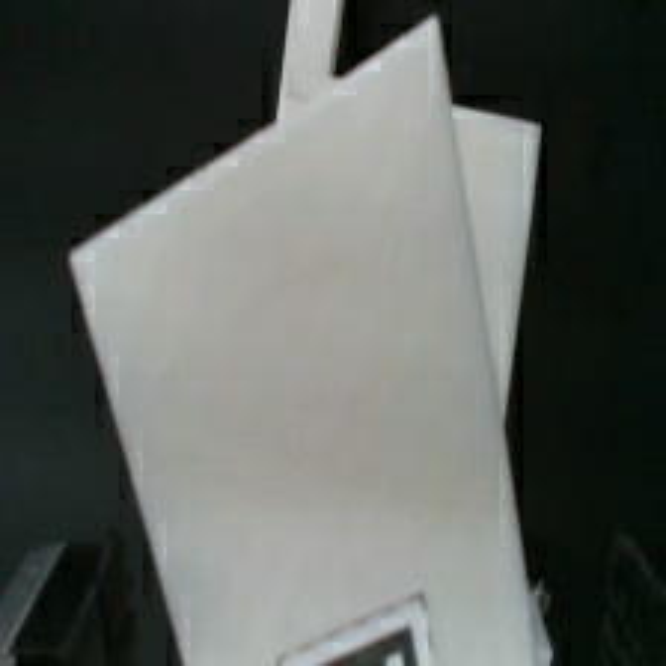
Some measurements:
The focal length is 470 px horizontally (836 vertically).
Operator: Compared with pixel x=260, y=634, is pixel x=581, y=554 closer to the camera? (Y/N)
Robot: N.
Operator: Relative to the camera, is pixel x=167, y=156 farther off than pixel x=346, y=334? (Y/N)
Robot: Y.
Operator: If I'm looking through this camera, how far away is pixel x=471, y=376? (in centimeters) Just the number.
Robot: 7
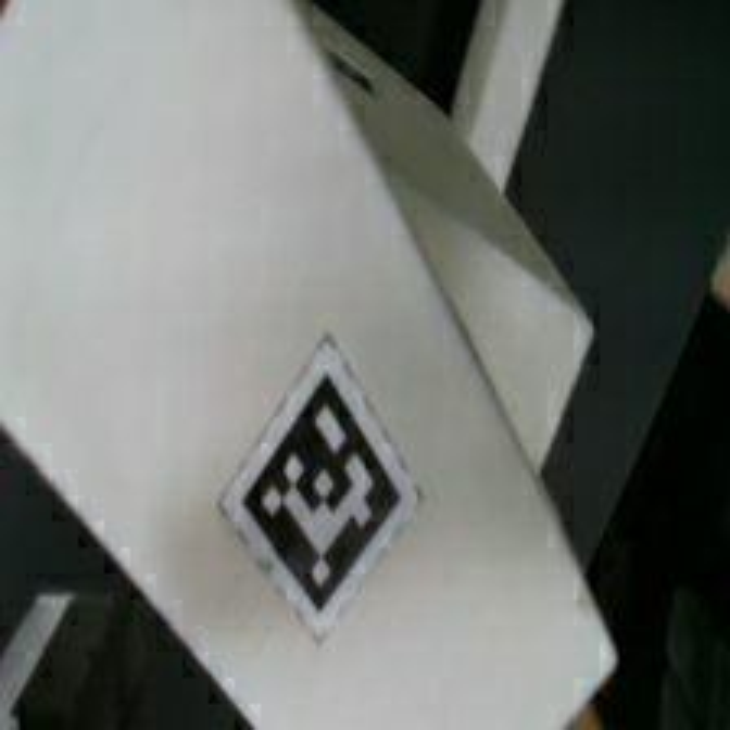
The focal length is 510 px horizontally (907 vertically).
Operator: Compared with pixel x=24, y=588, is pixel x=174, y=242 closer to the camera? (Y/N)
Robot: Y.
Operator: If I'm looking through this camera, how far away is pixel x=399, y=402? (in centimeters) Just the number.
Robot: 9
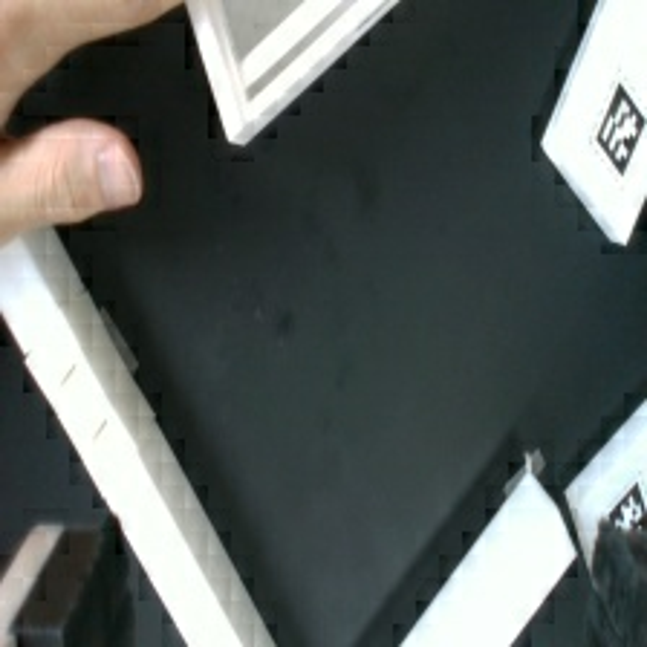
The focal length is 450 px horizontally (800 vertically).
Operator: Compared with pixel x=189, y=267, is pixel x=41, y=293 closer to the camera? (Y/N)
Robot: Y.
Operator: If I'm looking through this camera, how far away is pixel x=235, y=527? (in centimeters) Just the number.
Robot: 26
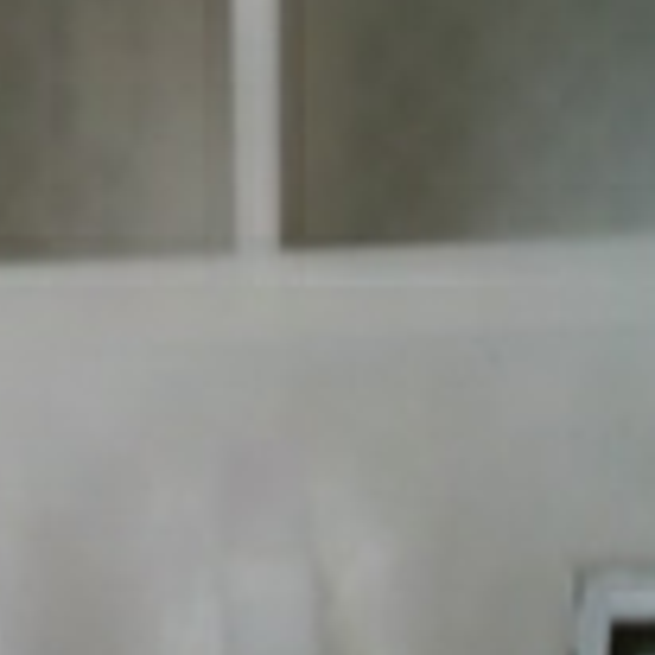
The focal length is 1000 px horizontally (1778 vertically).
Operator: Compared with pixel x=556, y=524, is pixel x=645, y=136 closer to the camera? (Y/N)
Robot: N.
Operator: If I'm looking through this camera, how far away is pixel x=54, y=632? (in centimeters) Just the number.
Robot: 8
